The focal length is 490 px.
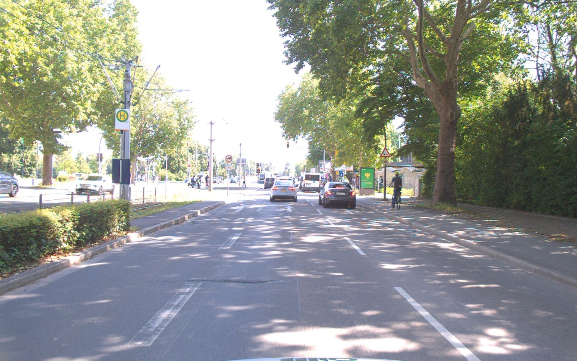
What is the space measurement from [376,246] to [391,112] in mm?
25306

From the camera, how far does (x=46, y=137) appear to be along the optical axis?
4542cm

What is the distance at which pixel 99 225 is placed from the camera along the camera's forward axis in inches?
439

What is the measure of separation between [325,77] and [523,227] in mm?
17122

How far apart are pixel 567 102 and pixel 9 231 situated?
21226 millimetres

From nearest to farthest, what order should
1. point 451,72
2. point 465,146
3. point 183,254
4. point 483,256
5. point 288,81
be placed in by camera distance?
point 183,254 < point 483,256 < point 451,72 < point 465,146 < point 288,81

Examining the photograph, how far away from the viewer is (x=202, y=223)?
17641mm

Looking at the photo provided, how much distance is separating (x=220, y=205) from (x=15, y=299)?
22276mm

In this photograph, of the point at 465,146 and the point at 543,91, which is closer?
the point at 543,91

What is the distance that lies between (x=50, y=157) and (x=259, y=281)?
47367 millimetres

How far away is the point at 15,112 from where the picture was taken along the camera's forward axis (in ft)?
151

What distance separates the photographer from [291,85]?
228 feet

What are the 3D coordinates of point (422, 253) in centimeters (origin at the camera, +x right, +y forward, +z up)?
(286, 1076, -161)

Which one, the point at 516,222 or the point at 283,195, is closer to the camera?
the point at 516,222

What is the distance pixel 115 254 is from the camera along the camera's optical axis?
10227mm

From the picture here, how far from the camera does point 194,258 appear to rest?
9.44 meters

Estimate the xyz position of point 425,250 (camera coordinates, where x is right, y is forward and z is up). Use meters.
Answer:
(3.08, 11.25, -1.61)

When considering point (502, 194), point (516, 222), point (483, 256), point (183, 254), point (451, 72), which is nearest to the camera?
point (183, 254)

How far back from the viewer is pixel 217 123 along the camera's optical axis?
52048 mm

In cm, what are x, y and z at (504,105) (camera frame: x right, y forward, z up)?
(994, 2286, 322)

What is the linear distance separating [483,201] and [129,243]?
20190mm

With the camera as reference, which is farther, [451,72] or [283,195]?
[283,195]

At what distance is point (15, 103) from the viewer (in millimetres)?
46348
